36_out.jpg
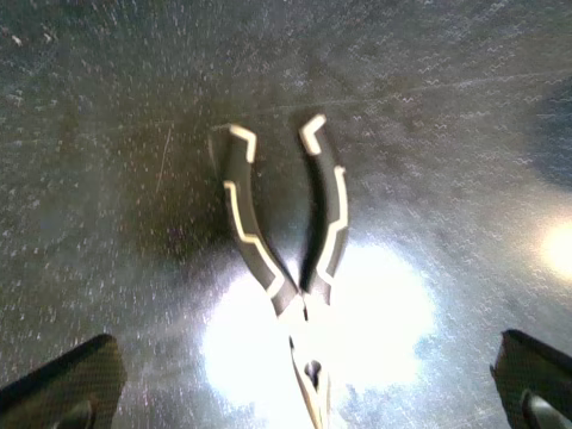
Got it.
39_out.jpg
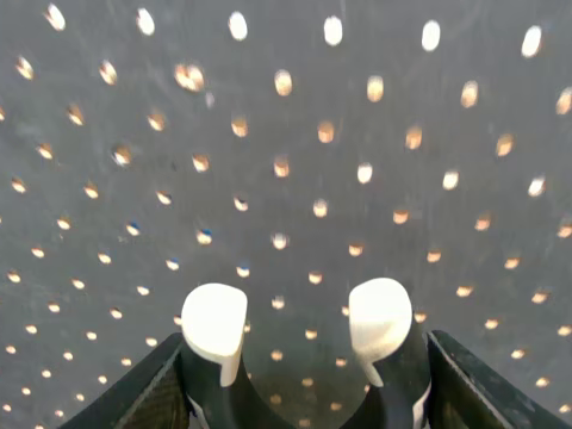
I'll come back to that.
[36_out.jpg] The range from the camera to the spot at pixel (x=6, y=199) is 18.1 centimeters.
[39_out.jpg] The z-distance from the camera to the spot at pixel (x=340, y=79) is 10.8 centimeters.
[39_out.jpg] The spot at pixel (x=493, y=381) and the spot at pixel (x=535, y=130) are 7.3 centimeters apart.
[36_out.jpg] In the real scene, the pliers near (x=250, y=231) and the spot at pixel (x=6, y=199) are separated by 11.3 centimeters, point to point.
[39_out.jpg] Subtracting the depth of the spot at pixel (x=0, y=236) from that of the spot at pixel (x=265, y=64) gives -3.7 centimeters.
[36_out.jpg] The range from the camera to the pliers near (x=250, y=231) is 18.9 centimeters.
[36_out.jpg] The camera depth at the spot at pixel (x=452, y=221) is 21.7 centimeters.
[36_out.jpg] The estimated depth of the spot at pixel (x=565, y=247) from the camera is 23.0 centimeters.
